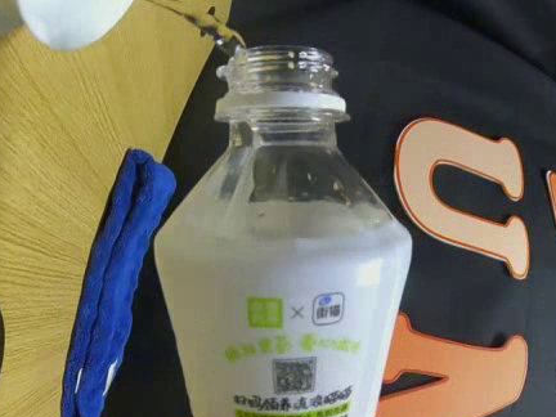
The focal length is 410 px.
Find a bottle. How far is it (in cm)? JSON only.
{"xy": [285, 245], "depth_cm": 7.4}
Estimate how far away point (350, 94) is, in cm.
66.4
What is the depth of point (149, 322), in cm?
54.6
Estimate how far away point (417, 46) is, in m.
0.729
